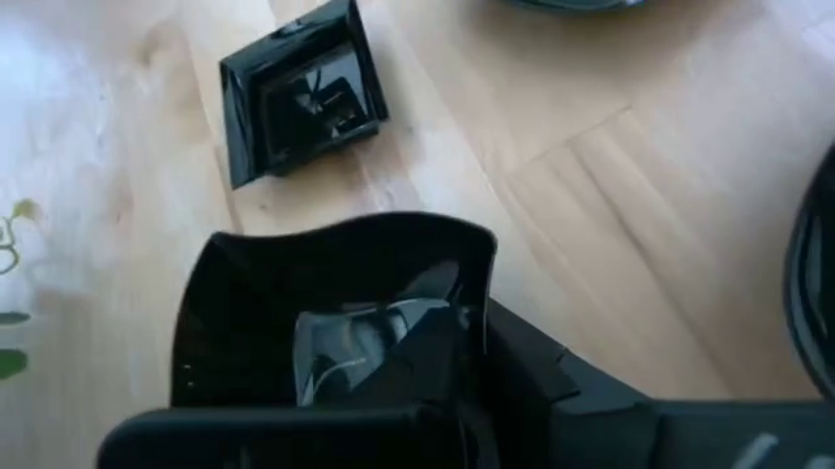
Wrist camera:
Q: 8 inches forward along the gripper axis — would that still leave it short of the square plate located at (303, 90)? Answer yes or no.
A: No.
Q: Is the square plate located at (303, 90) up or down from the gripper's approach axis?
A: up
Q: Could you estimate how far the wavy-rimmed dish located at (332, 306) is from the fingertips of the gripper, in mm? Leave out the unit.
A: 39
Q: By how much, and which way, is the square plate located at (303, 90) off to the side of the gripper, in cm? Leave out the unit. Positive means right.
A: -5.7
